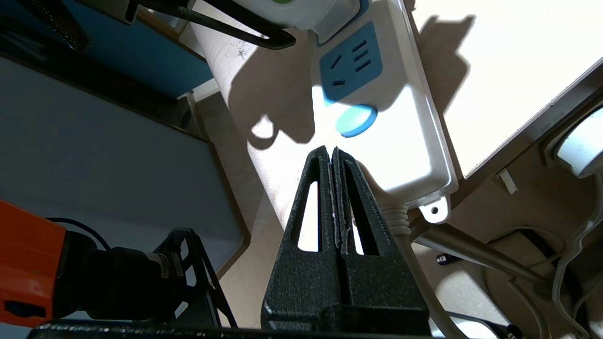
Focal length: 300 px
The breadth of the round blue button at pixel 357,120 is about 0.7 in.
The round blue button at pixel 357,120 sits 5.2 in from the camera.
